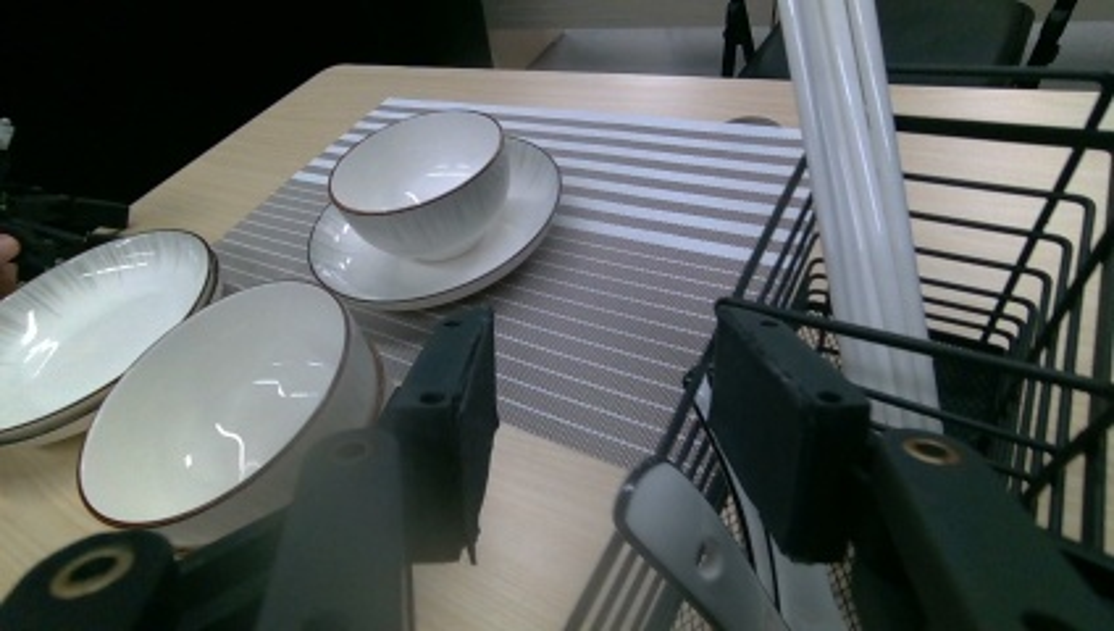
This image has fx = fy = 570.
Q1. For my lab report, what is the width of the small white bowl @ (419, 180)? Use a full sentence.
A1. The physical width of the small white bowl @ (419, 180) comes out to 11.5 cm.

Q2. Let me know the depth of the striped placemat. Use a full sentence.
A2. In this image, the depth of the striped placemat is roughly 41.2 cm.

Q3. Calculate the distance from the small white bowl @ (419, 180) to the striped placemat @ (671, 182). Use a full sentence.
A3. The 3D distance between the small white bowl @ (419, 180) and the striped placemat @ (671, 182) comes to 17.9 cm.

